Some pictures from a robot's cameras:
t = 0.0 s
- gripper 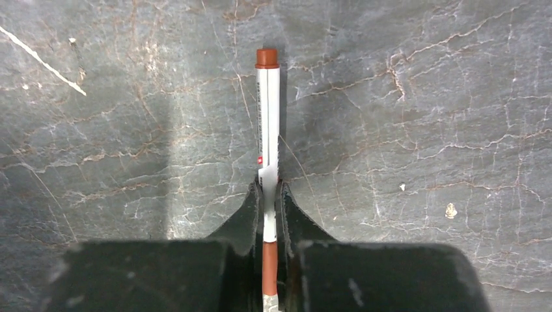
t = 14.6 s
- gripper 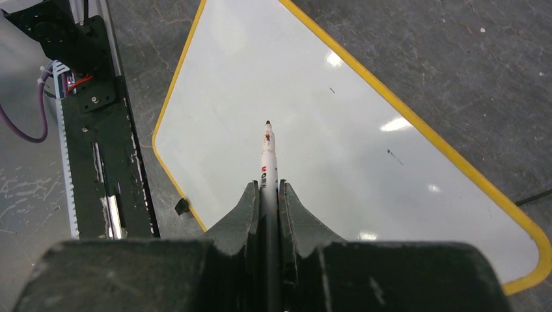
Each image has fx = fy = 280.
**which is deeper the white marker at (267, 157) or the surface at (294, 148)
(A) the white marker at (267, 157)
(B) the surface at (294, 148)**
B

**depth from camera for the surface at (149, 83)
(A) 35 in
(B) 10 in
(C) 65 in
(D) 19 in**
D

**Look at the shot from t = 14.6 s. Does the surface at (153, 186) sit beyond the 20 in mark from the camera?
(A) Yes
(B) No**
B

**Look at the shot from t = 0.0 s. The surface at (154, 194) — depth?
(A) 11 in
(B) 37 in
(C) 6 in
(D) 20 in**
C

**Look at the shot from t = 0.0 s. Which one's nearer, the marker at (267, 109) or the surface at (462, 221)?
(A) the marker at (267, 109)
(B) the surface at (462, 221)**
A

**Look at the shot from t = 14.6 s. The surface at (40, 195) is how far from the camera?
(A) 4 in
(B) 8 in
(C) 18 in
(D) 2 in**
C

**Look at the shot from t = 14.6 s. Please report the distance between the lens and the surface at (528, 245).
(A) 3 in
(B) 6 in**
B

